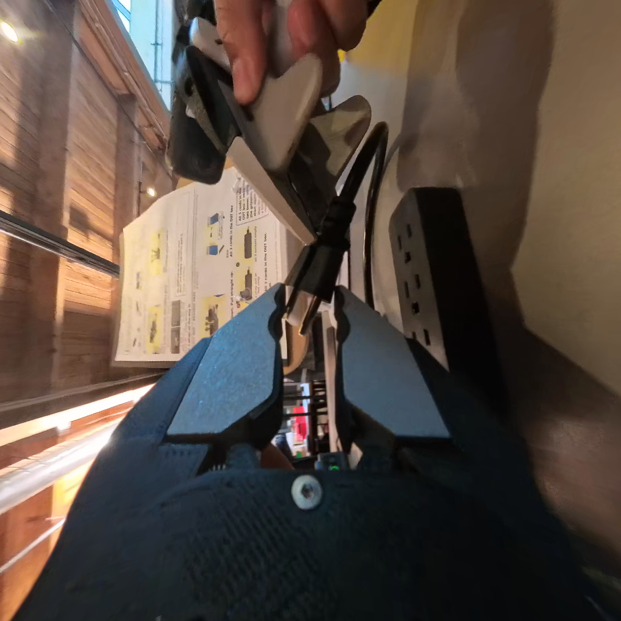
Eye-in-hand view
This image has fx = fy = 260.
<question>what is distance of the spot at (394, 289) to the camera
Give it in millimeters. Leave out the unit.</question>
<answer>222</answer>
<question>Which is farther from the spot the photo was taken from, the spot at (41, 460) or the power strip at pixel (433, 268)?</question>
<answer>spot at (41, 460)</answer>
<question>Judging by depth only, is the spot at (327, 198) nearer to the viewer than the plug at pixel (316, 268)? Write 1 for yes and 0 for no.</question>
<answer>0</answer>
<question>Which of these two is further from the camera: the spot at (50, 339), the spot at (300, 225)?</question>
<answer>spot at (50, 339)</answer>
